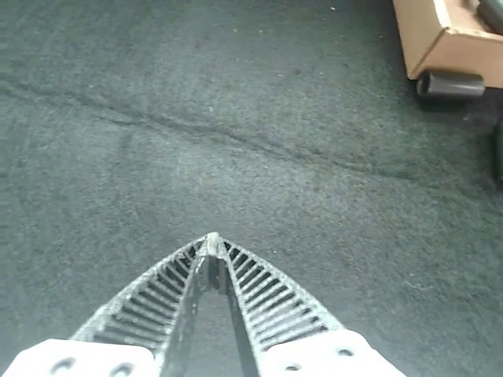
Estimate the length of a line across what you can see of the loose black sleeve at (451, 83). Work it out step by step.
Actual span ≈ 1.7 cm
Edge pixels: (451, 71), (451, 100)
Span in pixels = 100 - 71 = 29 px
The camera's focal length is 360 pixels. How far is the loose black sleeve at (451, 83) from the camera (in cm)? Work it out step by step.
Depth = focal length × actual span / span in pixels = 360 × 1.7 / 29 = 21.1 cm
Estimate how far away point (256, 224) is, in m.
0.18
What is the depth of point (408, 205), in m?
0.19
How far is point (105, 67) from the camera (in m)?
0.21
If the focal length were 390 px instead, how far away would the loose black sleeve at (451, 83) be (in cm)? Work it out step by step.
Depth = focal length × actual span / span in pixels = 390 × 1.7 / 29 = 22.9 cm
